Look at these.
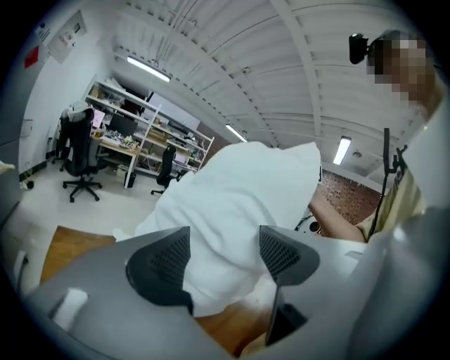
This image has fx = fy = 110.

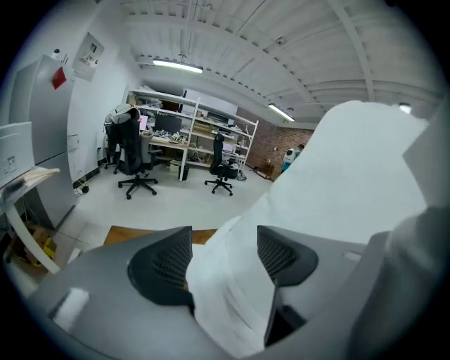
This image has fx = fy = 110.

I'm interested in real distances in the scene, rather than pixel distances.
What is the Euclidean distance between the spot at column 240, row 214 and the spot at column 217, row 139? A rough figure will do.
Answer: About 1.2 m
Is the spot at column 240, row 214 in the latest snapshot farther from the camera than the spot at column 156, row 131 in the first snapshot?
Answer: No
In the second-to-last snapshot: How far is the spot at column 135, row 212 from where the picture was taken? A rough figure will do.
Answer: About 1.0 m
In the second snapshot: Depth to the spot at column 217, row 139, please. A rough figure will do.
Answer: About 1.7 m
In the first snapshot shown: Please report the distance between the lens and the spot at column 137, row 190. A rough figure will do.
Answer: About 1.5 m
